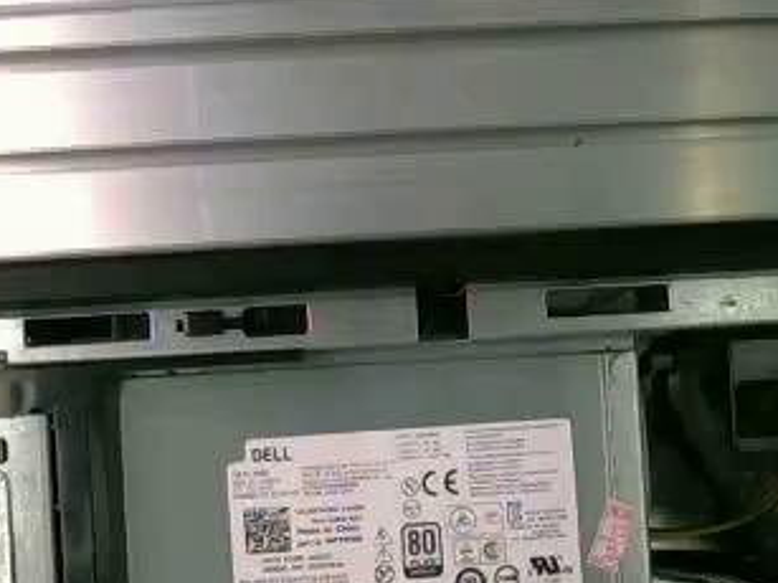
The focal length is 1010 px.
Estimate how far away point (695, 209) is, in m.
0.388
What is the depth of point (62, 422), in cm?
21.3
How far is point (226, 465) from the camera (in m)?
0.223
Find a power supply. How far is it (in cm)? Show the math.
Position in the image: (363, 546)
Edge pixels: (128, 543), (637, 513)
Span in the image = √((637 - 128)² + (543 - 513)²) = 510 px
Real span ≈ 11.3 cm
Distance from the camera = focal length × real span / span in the image = 1010 × 11.3 / 510 = 22.4 cm
